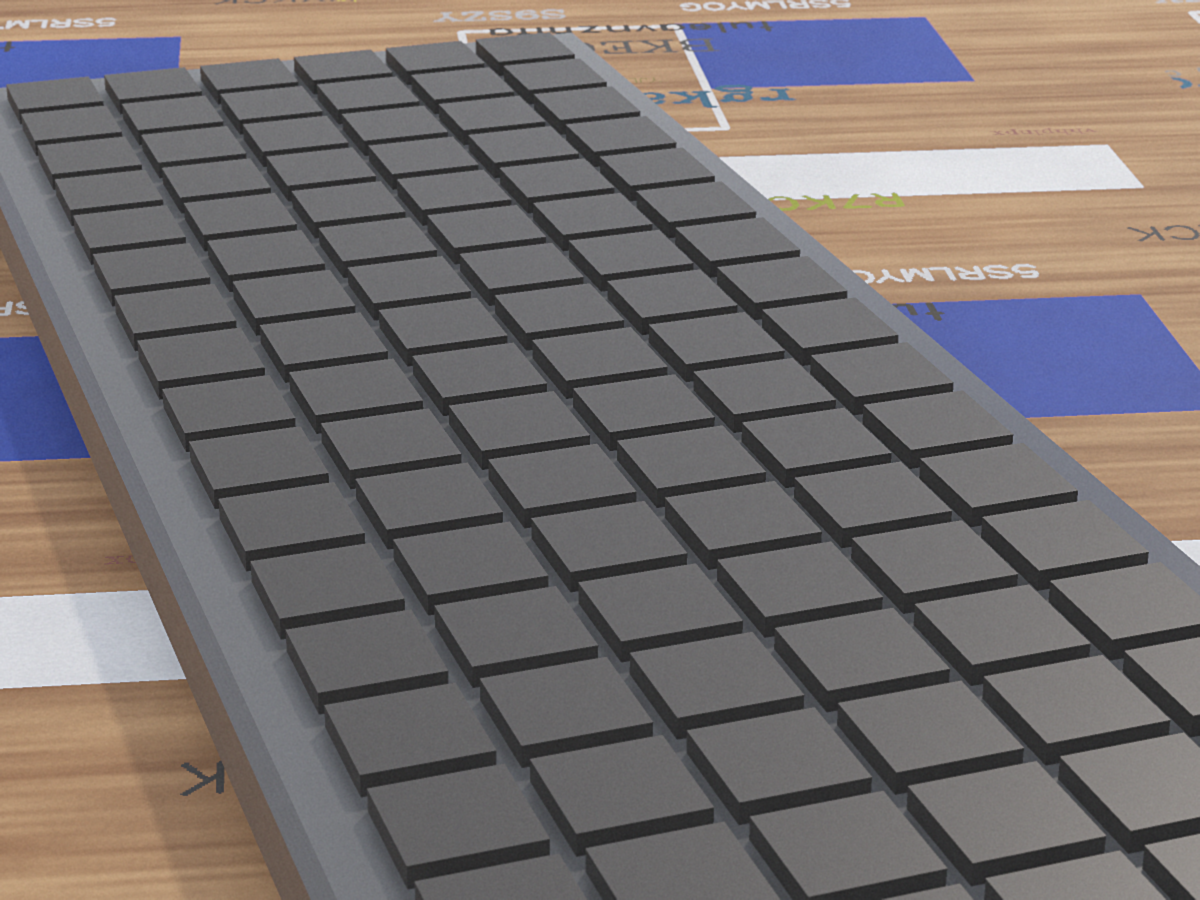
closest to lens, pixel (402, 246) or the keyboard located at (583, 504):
the keyboard located at (583, 504)
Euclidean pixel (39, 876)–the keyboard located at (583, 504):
91 millimeters
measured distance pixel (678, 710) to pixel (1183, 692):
60 millimeters
